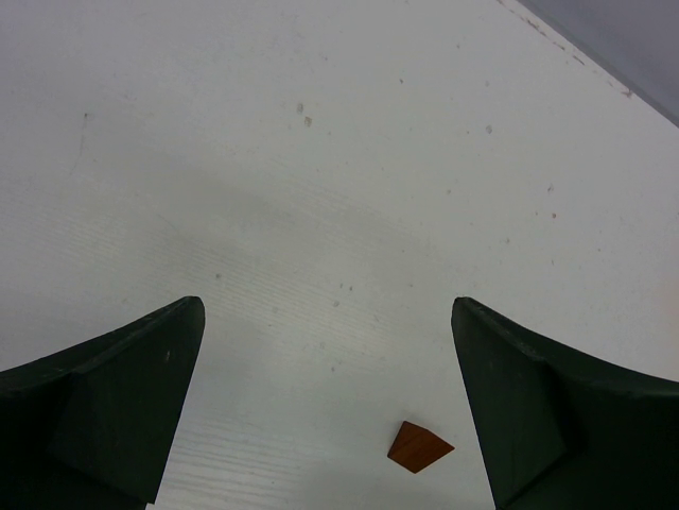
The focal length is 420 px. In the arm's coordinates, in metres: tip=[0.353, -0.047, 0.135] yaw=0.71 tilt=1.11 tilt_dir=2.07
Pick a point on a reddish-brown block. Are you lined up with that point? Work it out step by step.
Reddish-brown block: pixel (418, 446)
Spot straight below the gripper: (248, 339)
Offset right in the image ≈ 0.126 m
Offset up in the image ≈ -0.076 m
Image right, in the arm's axes = (cos(yaw), sin(yaw)) = (cos(0.71), sin(0.71)) = (0.758, 0.652)
Image up, in the arm's axes = (-sin(yaw), cos(yaw)) = (-0.652, 0.758)
Move = offset right · image right + offset up · image up = 0.126 · (0.758, 0.652) + (-0.076) · (-0.652, 0.758) = (0.145, 0.025) m
Target = tip + move = (0.353, -0.047) + (0.145, 0.025) = (0.498, -0.022) m
Length of the move = √(0.145² + 0.025²) = 0.147 m
Lined up (within 0.02 m)? 0.147 ≥ 0.02, so no
